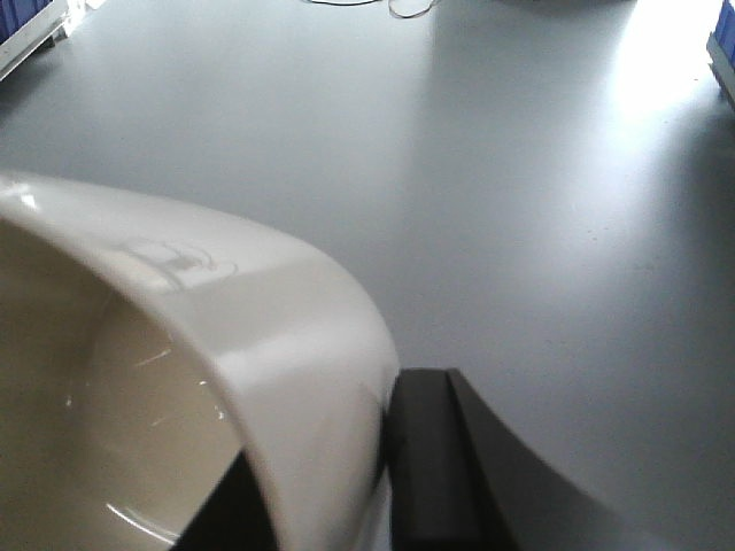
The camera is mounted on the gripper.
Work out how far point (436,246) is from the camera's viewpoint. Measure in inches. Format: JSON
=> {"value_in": 58.8}
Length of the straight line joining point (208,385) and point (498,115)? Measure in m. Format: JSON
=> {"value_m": 1.930}
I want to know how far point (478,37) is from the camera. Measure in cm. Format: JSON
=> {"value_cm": 223.6}
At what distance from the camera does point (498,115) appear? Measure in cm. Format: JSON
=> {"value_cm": 188.3}
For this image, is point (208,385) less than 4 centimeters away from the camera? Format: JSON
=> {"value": false}
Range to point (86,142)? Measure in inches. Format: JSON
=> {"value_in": 71.6}
